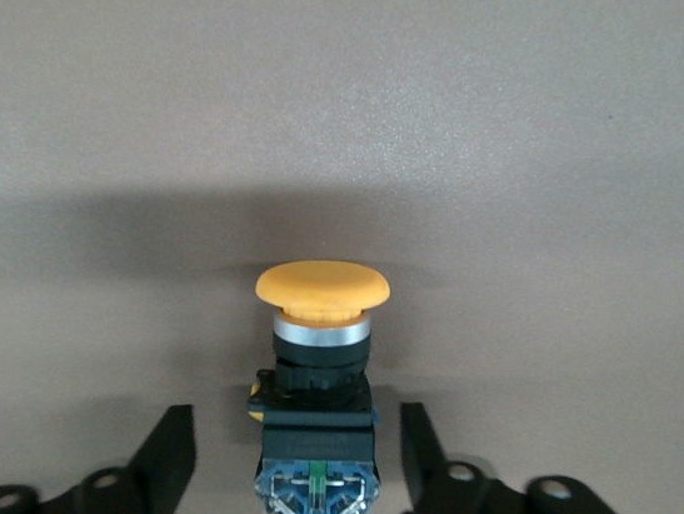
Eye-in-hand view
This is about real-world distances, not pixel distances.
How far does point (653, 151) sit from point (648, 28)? 4 centimeters
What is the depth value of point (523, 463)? 18 centimeters
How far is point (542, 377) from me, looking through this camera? 17 centimeters
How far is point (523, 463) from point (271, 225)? 12 centimeters
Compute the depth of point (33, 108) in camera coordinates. 15 centimeters
